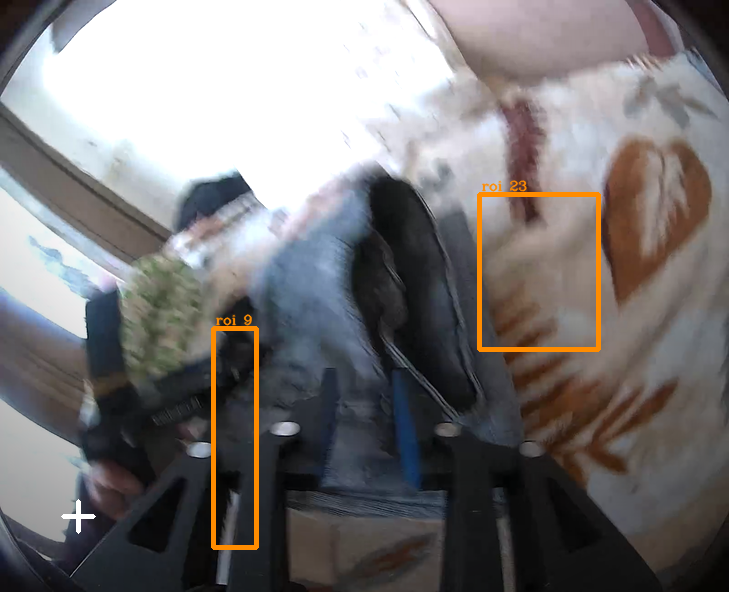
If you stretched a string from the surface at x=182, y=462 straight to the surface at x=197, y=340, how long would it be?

17.9in

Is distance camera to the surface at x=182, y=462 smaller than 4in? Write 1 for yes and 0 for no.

1

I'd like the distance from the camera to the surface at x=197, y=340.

17.2in

